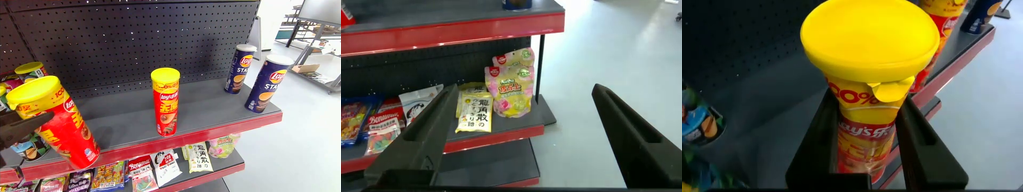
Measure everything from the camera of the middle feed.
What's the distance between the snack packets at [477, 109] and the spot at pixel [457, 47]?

About 0.26 m.

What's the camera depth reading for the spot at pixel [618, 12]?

Depth: 2.55 m.

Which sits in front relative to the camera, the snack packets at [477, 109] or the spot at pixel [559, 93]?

The snack packets at [477, 109] is nearer the lens.

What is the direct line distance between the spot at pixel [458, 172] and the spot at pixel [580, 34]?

2.03 m

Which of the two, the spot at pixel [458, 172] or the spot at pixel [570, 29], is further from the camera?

The more distant is the spot at pixel [570, 29].

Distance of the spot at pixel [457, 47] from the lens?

It's roughly 0.71 m from the lens.

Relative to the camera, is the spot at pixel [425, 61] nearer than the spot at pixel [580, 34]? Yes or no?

Yes

